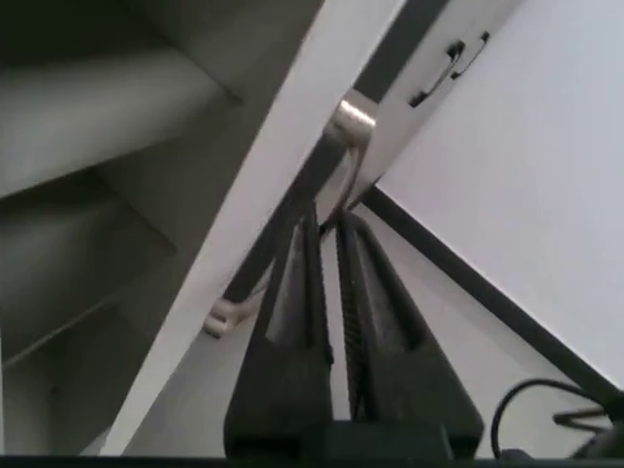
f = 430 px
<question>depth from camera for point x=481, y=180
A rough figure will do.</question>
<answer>~43 inches</answer>
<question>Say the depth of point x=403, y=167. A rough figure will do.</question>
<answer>~46 inches</answer>
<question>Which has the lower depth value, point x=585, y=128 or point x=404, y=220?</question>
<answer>point x=585, y=128</answer>
